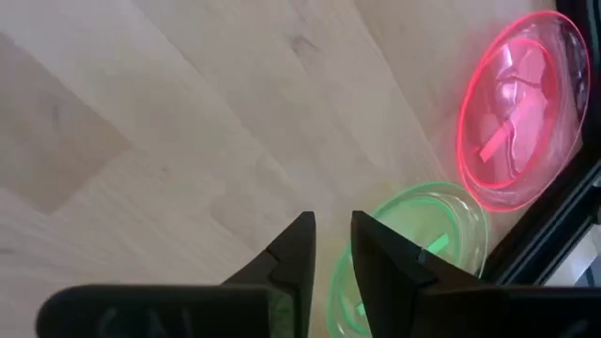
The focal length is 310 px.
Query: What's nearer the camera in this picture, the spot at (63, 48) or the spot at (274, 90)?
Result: The spot at (63, 48), it seems.
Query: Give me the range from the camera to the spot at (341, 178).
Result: That's 0.203 metres.
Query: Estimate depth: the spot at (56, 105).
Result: Around 0.130 metres.
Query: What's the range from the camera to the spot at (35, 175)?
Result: About 0.133 metres from the camera.
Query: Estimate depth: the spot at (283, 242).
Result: That's 0.078 metres.
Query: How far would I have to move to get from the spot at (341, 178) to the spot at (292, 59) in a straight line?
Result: Close to 0.082 metres.
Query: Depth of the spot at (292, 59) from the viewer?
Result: Maybe 0.169 metres.
